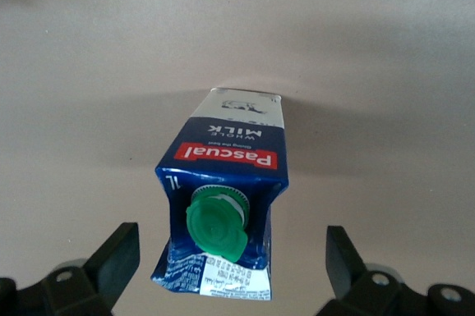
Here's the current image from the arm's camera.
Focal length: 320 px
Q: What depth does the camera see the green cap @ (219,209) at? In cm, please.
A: 15.1
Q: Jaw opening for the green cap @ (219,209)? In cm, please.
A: 2.9
